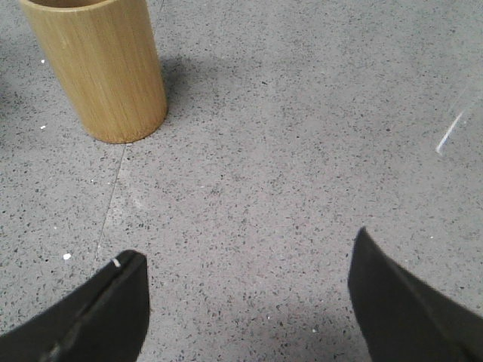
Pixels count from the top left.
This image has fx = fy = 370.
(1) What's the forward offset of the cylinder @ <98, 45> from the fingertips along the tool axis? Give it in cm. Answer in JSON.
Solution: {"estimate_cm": 16.3}
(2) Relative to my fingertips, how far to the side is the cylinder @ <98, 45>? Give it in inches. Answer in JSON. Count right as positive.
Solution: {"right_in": -3.8}
